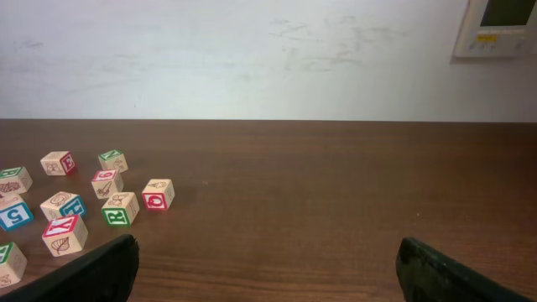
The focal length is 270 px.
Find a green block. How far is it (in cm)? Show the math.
Position in the image: (116, 217)
Edge pixels: (105, 217), (127, 217)
Size in the image = 127 − 105 = 22 px
Physical size ≈ 2.9 cm
Depth = focal length × physical size / size in the image = 270 × 2.9 / 22 = 35.6 cm
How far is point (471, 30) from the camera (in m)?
0.514
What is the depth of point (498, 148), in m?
0.502
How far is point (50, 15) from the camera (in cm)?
55.1
